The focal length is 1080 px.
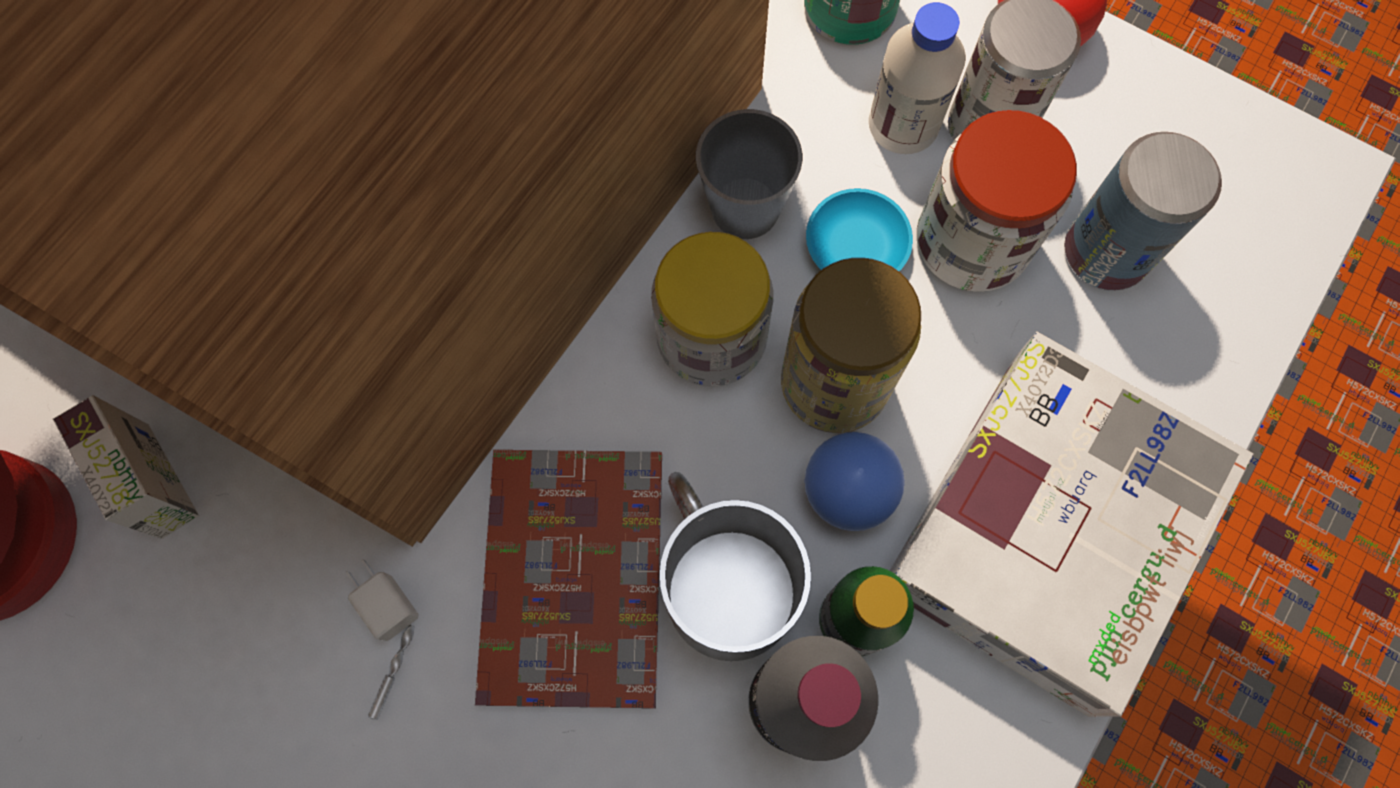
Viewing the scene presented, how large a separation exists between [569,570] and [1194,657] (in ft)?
3.776

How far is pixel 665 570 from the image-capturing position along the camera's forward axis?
64.9 cm

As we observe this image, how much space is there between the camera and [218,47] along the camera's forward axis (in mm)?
328

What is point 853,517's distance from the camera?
70.8cm

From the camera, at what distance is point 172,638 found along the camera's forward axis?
0.739m

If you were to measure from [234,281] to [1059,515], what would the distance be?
1.687ft

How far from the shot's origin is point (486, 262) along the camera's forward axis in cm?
58.7

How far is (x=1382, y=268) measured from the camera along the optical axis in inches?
67.23

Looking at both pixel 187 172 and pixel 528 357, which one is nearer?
pixel 187 172

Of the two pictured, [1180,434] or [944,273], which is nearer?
[1180,434]

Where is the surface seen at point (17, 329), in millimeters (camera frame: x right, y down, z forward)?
(-506, -48, 804)

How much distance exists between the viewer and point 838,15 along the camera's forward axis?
2.730 feet

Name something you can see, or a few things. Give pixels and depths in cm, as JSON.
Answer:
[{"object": "cup", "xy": [748, 170], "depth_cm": 82.2}]

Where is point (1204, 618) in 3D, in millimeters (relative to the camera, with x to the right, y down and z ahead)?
(723, 322, 1554)

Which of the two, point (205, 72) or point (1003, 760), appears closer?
point (205, 72)

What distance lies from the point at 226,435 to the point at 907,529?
1.513 ft

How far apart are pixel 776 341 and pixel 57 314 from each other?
0.530m

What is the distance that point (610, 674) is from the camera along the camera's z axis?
2.365 feet
